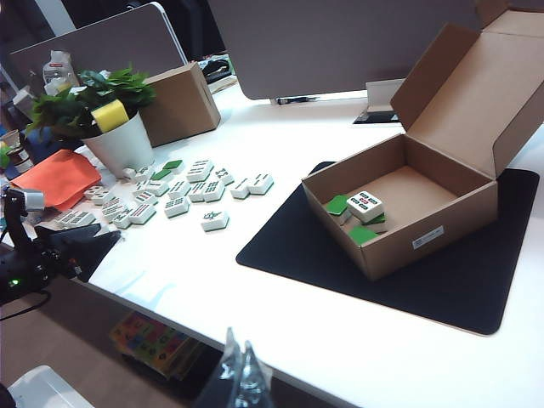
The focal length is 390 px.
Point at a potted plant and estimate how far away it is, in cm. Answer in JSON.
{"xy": [126, 148], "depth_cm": 97.7}
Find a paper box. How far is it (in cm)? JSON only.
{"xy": [442, 225], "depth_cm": 46.4}
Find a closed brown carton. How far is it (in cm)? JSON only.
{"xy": [178, 102], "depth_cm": 107.8}
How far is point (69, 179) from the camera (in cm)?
97.1
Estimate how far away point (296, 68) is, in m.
1.006
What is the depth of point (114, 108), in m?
0.948
